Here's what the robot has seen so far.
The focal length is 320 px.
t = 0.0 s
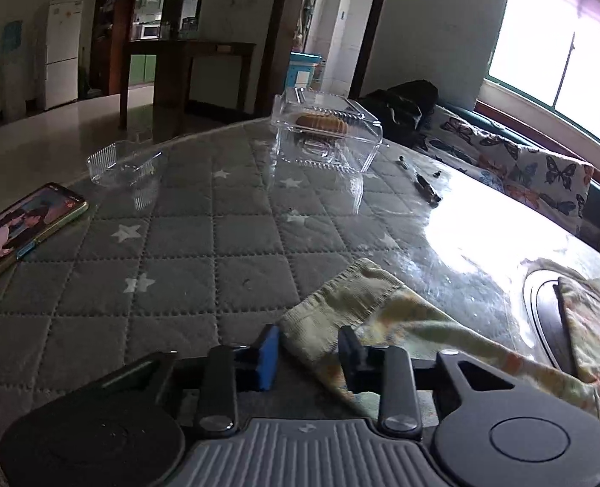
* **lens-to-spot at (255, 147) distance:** 439 mm
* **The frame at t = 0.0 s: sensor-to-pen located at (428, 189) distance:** 427 mm
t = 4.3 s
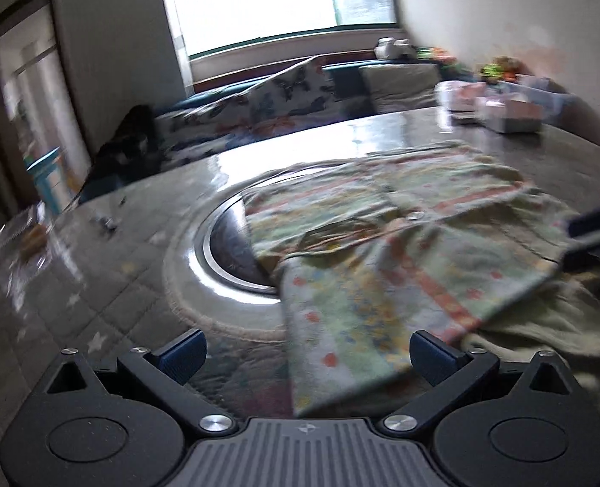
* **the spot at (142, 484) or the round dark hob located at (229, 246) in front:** the spot at (142, 484)
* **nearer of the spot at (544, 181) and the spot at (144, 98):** the spot at (544, 181)
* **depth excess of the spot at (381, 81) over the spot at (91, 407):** 1855 mm
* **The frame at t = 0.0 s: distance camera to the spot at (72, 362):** 140 mm
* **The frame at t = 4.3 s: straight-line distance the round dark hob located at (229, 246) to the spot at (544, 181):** 392 mm
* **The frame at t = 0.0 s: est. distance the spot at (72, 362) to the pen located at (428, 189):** 453 mm
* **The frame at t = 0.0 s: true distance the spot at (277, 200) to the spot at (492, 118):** 2228 mm
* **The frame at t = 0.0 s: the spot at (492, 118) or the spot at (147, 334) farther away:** the spot at (492, 118)
